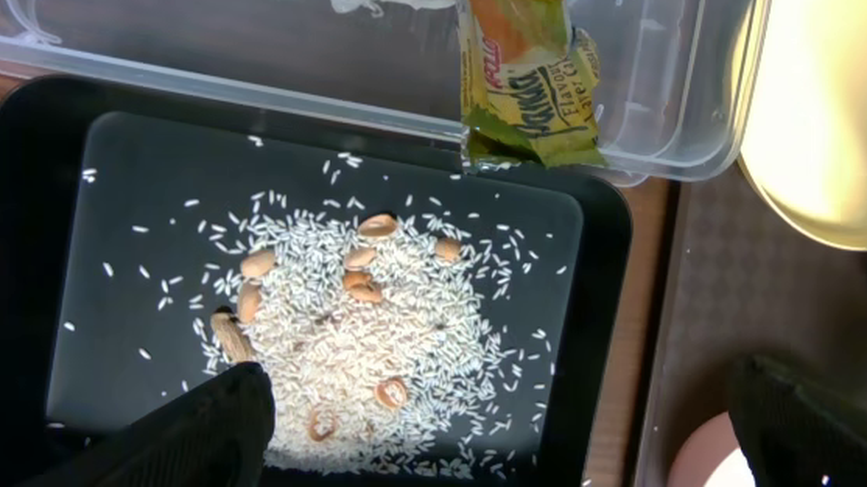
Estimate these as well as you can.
What's the forward offset of the black tray at (165, 145) from the fingertips along the tool axis (cm)? A rough figure will do.

The black tray at (165, 145): 16 cm.

Tell me whether the black tray at (165, 145) sits left of the fingers.

yes

